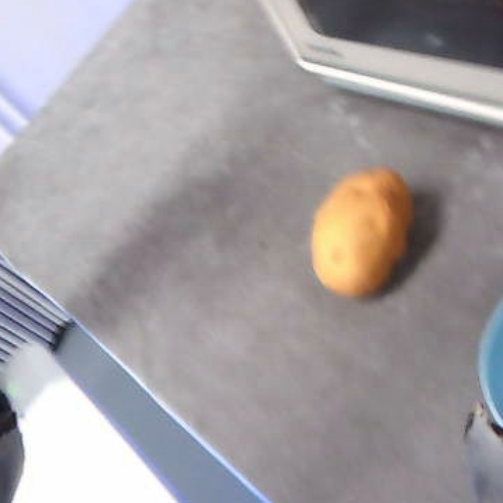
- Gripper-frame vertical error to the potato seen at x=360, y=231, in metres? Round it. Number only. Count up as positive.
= -0.03
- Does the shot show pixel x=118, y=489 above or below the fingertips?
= below
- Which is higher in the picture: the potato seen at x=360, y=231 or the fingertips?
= the potato seen at x=360, y=231
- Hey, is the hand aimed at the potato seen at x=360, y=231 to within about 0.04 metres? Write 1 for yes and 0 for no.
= 0
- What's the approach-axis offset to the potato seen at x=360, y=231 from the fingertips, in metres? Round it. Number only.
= 0.30
